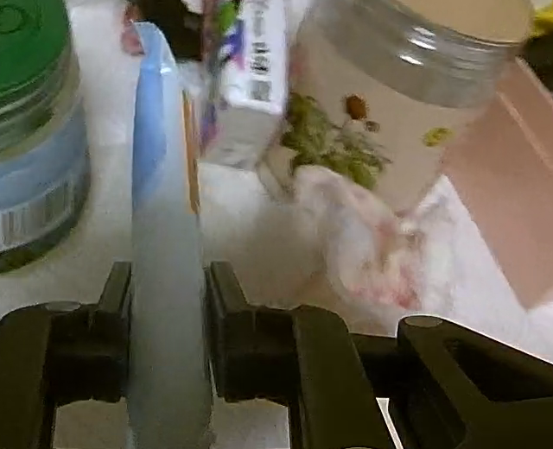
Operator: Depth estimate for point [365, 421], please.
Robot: 75 millimeters from the camera.
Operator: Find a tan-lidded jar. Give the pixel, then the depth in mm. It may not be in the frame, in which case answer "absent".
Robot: [419, 50], 176 millimeters
